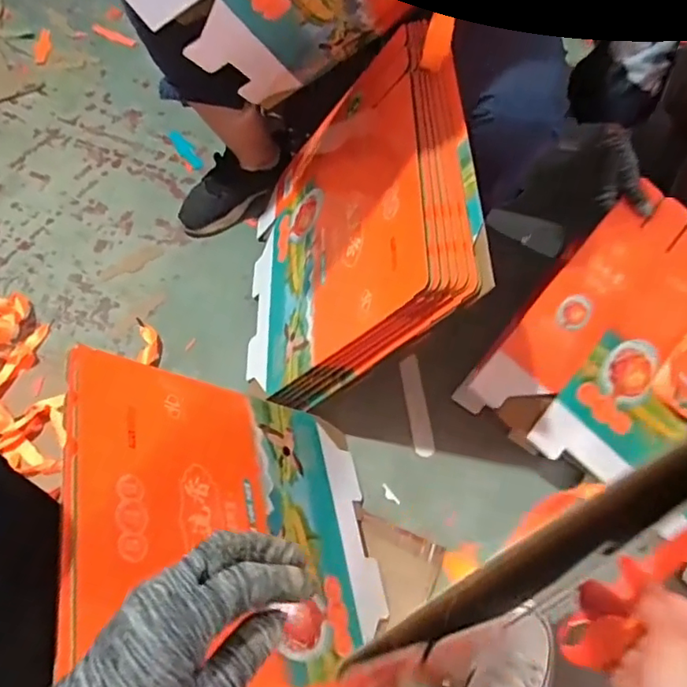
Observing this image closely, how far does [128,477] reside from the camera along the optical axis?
1.756 feet

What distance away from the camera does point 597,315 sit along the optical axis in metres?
0.786

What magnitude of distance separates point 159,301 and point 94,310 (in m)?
0.107

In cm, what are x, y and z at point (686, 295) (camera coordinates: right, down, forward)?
(48.1, -6.7, 80.5)

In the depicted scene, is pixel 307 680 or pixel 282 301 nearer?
pixel 307 680

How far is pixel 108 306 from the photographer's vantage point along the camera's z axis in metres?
0.964

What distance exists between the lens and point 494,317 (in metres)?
0.907

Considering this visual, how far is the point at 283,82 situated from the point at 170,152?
0.445 meters

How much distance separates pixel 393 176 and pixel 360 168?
89 mm

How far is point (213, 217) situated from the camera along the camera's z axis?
1.017m

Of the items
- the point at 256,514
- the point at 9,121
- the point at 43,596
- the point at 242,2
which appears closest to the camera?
the point at 43,596

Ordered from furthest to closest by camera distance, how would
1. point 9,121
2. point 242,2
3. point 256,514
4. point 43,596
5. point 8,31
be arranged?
point 8,31, point 9,121, point 256,514, point 242,2, point 43,596

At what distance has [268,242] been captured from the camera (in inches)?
38.44

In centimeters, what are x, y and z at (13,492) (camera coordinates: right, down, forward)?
(-24.6, 11.1, 42.7)

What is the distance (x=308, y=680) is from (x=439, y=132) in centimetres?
60.0

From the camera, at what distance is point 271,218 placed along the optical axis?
1.007m

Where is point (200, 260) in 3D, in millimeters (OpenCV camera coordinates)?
(-252, -146, 1011)

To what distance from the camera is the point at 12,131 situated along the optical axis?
3.802 feet

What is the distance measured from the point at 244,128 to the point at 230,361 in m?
0.372

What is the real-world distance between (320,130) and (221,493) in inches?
22.89

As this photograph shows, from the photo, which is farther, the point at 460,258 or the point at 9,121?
the point at 9,121

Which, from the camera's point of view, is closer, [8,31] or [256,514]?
[256,514]

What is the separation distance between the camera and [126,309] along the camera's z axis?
0.965m
